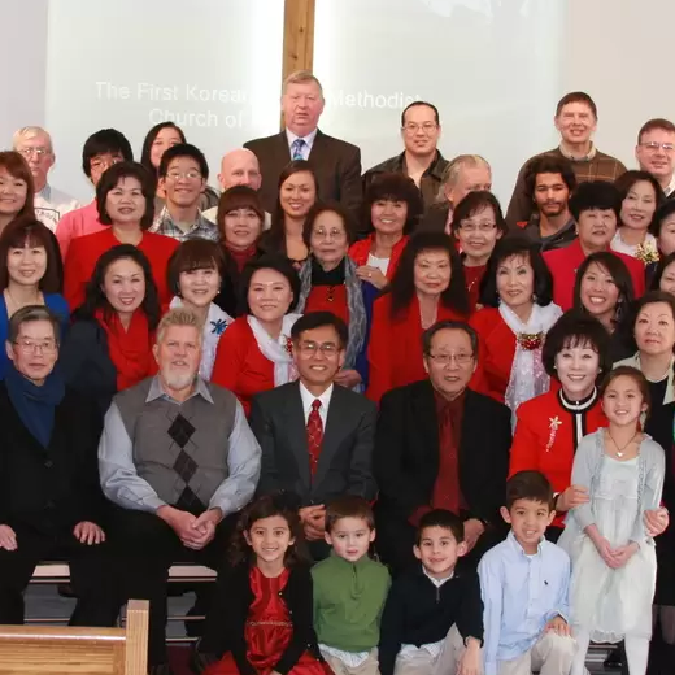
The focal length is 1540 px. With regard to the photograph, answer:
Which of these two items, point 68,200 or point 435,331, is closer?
point 435,331

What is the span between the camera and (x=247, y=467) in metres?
4.78

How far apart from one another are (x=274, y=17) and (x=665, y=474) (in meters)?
4.02

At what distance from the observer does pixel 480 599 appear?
14.8ft

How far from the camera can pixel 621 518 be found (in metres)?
4.58

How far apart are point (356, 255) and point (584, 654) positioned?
174 centimetres

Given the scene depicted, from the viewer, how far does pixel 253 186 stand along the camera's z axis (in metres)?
5.85

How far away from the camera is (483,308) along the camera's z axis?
5260 millimetres

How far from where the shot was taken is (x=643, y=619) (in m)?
4.50

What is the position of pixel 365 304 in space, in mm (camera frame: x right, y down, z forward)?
(97, -116, 5369)

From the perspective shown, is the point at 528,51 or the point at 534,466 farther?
the point at 528,51

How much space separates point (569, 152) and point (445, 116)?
1816 mm

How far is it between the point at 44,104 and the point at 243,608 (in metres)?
4.07

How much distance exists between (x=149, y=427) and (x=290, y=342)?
59 cm

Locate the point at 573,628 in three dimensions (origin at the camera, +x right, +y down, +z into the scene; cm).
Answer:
(68, 85, 452)

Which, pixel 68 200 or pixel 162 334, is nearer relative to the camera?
pixel 162 334

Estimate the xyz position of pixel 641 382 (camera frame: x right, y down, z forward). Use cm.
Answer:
(90, 13, 458)

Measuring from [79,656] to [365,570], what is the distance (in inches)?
78.3

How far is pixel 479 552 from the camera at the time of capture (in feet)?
15.4

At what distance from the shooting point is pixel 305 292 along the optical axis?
5.27 meters

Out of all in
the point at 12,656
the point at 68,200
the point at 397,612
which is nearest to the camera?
the point at 12,656

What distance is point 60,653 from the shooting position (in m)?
2.66

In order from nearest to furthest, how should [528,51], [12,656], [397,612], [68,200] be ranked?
[12,656] → [397,612] → [68,200] → [528,51]
